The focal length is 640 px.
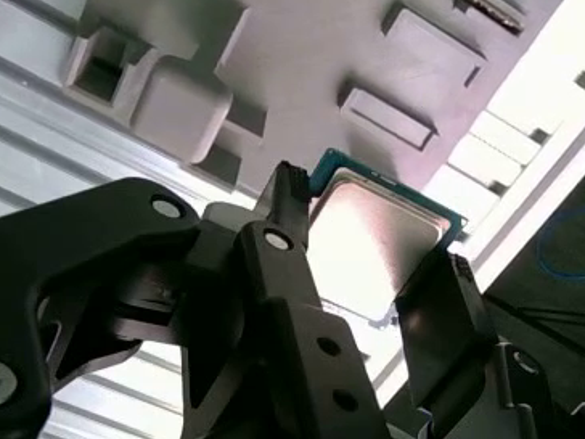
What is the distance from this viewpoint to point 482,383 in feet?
0.385

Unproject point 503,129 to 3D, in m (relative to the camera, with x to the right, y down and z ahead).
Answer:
(0.128, -0.054, 0.385)

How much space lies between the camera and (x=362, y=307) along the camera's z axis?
15.5 cm

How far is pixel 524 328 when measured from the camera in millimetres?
1507

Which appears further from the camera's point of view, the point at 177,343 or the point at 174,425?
the point at 174,425

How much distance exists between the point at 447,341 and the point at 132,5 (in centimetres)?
28.5

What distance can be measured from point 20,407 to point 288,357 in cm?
3.3

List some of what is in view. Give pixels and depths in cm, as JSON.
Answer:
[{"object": "cpu", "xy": [388, 230], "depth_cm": 14.6}]

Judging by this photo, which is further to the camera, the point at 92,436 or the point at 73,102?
the point at 92,436

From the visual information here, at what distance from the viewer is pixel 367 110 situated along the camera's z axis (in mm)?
364

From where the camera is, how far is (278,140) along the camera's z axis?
0.383 m

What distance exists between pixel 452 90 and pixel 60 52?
0.726 ft

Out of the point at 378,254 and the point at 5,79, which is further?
the point at 5,79

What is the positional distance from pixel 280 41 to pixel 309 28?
1.7cm

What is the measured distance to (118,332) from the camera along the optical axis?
0.348 ft

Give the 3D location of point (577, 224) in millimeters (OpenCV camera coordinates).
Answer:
(631, 10, 1383)

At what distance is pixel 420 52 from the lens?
35.0cm

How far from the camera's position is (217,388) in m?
0.099
